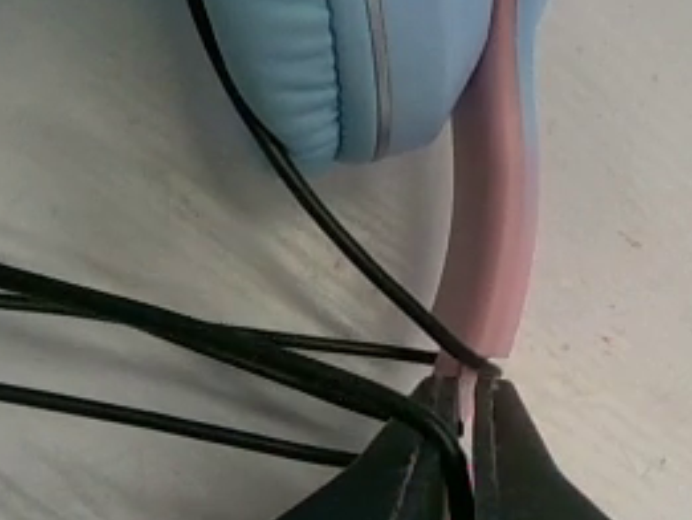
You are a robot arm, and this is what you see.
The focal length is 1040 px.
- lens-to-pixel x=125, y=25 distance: 20.4 cm
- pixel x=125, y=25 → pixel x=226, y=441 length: 8.0 cm
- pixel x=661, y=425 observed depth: 21.1 cm
